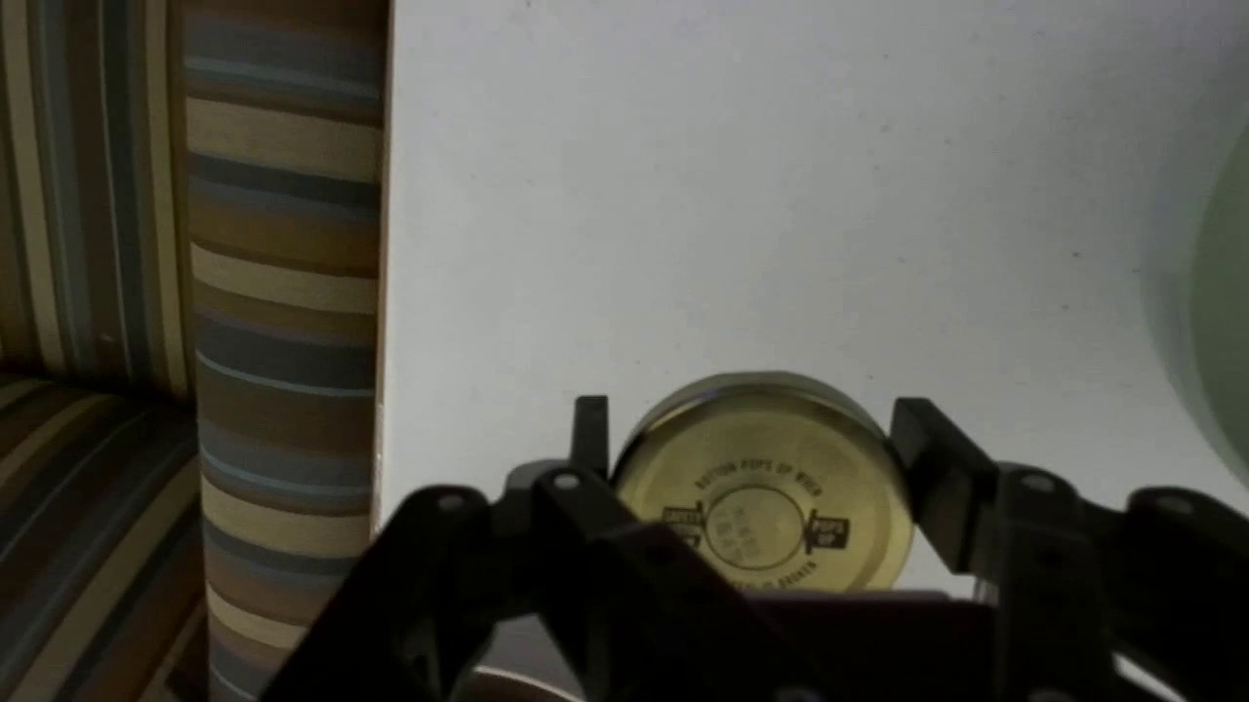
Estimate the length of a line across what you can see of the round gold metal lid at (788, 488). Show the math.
True size ≈ 6.2 cm
Edges: (662, 401), (901, 567)
Size in pixels = sqrt((901 - 662)^2 + (567 - 401)^2) = 291 px
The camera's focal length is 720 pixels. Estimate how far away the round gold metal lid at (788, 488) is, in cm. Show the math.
Depth = focal length * true size / size in pixels = 720 * 6.2 / 291 = 15.3 cm
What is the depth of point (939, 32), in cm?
21.1
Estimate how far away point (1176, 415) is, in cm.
22.5
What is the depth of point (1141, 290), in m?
0.218
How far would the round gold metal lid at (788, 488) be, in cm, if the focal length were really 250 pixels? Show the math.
Depth = focal length * true size / size in pixels = 250 * 6.2 / 291 = 5.3 cm
